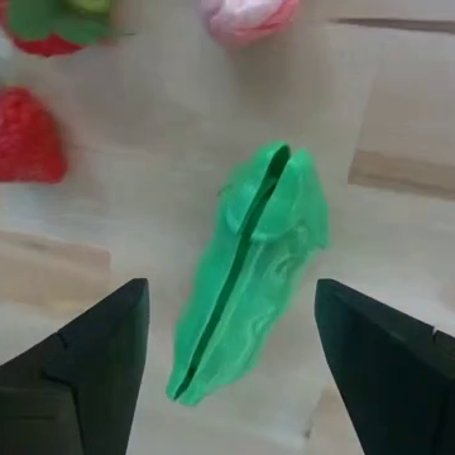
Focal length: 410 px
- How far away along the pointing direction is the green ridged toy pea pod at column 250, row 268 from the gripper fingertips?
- Looking down the gripper's axis, the fingertips are behind the green ridged toy pea pod at column 250, row 268 by 6mm.
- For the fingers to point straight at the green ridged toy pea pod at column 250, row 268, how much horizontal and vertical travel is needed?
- The lateral and vertical move bringing the gripper in line with the green ridged toy pea pod at column 250, row 268 is 2mm right and 6mm up.
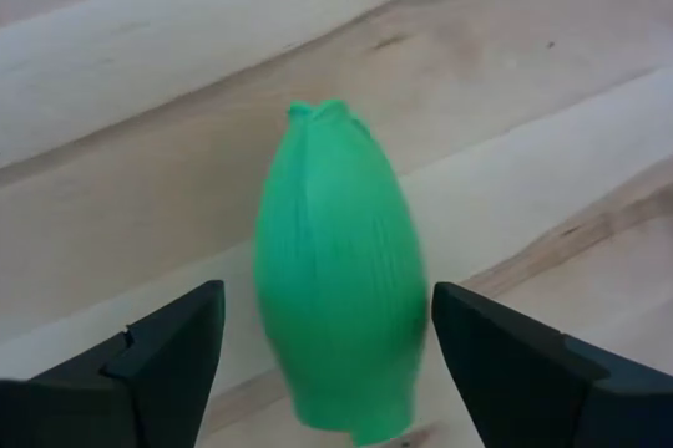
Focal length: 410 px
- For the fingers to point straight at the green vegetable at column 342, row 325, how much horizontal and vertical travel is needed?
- The lateral and vertical move bringing the gripper in line with the green vegetable at column 342, row 325 is 3mm right and 8mm down.
